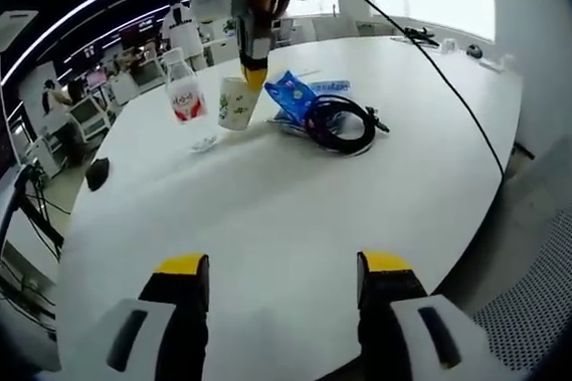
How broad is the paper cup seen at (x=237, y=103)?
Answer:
5.9 cm
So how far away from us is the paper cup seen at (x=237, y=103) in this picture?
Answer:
32.1 cm
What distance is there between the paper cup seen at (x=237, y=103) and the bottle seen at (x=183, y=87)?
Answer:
9.0 cm
